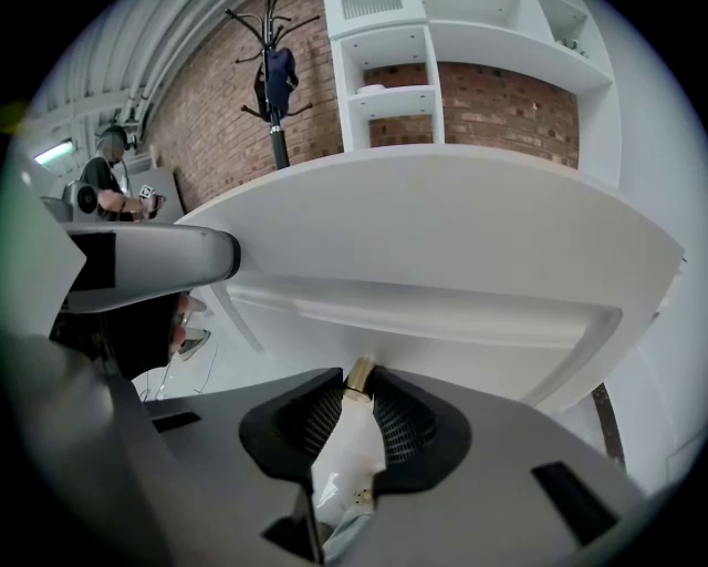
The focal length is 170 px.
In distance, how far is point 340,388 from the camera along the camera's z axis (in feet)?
0.308

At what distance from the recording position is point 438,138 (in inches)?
14.58

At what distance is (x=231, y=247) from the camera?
67mm

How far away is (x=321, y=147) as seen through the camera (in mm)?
711

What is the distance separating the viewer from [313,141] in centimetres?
69.7

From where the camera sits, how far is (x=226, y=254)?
6.4 centimetres

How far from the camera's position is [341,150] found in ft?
2.275

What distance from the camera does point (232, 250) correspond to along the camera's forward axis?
67 mm
